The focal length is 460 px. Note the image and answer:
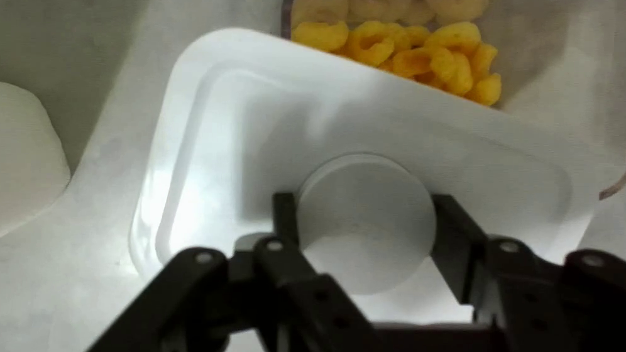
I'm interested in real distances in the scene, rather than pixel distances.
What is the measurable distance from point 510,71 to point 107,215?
1.056ft

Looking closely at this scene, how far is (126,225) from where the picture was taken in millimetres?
345

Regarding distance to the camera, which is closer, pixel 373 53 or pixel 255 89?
pixel 255 89

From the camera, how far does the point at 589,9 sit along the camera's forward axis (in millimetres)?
351

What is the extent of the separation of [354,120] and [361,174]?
0.021 metres

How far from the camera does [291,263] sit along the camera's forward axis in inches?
4.56

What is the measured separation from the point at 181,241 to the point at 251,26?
0.199 meters

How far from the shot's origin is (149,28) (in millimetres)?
321

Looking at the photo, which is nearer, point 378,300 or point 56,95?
point 378,300

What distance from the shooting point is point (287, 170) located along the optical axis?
173mm

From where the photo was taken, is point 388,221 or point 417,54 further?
point 417,54

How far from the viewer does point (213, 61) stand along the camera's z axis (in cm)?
16.1

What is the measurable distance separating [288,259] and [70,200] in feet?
0.921

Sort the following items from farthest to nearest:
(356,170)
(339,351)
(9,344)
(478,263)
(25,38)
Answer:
(9,344) > (25,38) > (356,170) > (478,263) > (339,351)

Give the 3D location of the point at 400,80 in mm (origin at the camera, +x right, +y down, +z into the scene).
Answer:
(30, -33, 162)

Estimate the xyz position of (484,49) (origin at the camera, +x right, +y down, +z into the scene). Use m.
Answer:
(0.114, -0.084, 0.314)

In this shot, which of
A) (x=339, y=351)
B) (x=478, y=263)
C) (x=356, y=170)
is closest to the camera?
(x=339, y=351)

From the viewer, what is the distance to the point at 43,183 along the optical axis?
290 mm

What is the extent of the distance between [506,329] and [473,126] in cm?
9.3

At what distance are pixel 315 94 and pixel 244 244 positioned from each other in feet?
0.198

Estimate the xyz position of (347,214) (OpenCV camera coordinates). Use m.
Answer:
(0.012, 0.013, 0.160)

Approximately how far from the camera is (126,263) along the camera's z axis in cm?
35.0

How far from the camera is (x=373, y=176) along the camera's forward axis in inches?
6.26
